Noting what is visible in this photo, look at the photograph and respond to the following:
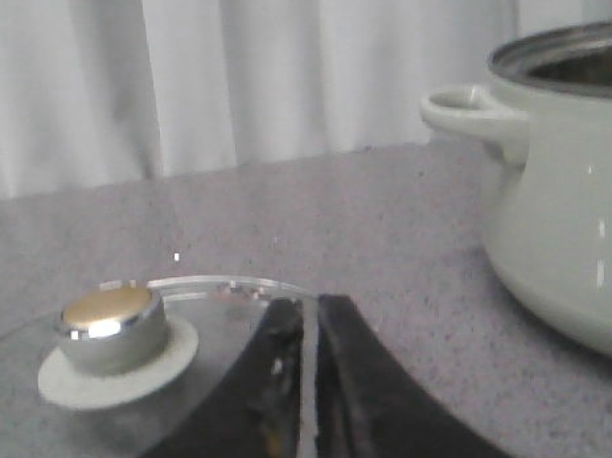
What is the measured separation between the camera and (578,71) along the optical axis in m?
0.397

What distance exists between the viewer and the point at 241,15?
0.624 metres

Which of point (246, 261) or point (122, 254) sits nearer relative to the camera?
point (246, 261)

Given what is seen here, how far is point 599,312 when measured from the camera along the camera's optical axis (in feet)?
0.921

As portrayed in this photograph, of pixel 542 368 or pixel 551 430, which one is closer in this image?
pixel 551 430

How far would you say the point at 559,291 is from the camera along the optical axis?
29.6 centimetres

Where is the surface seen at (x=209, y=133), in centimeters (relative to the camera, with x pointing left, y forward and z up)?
(9.9, 66.0, 9.7)

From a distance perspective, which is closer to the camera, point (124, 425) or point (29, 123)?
point (124, 425)

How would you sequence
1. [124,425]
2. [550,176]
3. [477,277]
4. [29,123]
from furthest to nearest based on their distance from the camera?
[29,123] > [477,277] > [124,425] > [550,176]

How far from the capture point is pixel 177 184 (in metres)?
0.643

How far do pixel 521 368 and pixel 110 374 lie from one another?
7.56 inches

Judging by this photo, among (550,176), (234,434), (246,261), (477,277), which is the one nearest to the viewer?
(234,434)

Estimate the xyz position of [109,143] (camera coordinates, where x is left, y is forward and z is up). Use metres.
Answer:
(0.198, 0.653, 0.087)

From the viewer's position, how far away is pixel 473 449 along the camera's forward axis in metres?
0.068

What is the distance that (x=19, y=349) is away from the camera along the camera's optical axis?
1.284 ft

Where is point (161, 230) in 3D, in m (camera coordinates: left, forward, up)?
(0.119, 0.538, -0.001)

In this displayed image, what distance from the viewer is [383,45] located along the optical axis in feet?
2.101

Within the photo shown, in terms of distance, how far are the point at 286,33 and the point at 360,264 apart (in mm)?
299

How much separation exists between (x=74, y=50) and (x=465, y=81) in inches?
15.12

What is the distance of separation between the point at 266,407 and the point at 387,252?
0.383 m

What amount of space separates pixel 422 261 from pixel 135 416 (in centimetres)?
20.7

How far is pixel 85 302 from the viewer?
0.955 feet

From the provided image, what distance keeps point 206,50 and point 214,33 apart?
19 millimetres
